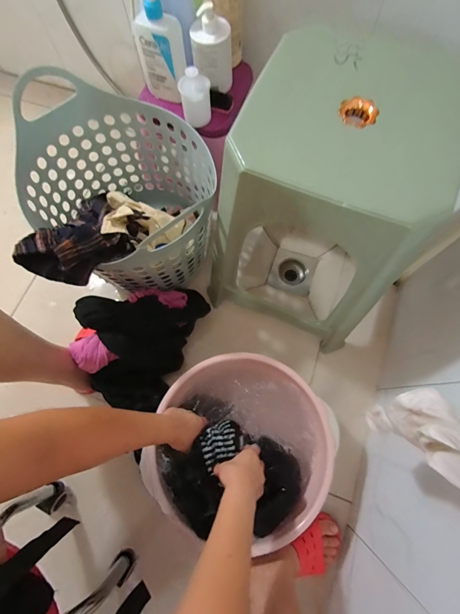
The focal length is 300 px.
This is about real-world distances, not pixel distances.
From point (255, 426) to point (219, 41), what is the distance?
79.2cm

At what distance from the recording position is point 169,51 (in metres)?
0.609

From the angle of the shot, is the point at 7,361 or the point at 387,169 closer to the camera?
the point at 7,361

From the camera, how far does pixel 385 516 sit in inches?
21.99

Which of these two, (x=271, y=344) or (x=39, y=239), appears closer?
(x=39, y=239)

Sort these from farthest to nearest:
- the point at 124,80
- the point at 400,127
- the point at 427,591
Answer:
the point at 124,80
the point at 400,127
the point at 427,591

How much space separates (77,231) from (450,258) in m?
0.721

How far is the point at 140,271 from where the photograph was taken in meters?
0.593

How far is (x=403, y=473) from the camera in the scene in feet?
1.793

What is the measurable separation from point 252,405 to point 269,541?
0.801ft

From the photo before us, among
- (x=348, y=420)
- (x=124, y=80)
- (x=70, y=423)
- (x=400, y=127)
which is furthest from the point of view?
(x=124, y=80)

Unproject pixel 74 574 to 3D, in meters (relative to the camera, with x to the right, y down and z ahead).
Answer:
(-0.302, 0.520, 0.591)

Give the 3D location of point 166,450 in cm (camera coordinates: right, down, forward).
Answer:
(-12.7, 28.3, 60.2)

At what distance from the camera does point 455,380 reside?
487 millimetres

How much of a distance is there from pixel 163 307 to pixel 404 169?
1.810ft

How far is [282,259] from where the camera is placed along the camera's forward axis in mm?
897

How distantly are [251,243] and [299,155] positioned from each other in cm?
34.6

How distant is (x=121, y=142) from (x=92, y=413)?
2.170 ft

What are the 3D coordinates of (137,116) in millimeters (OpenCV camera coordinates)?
(-213, -437, 697)

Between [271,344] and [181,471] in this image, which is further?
[271,344]

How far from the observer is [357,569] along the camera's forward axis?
584 millimetres

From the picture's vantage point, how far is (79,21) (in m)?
0.960

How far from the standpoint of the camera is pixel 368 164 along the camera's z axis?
0.579 m
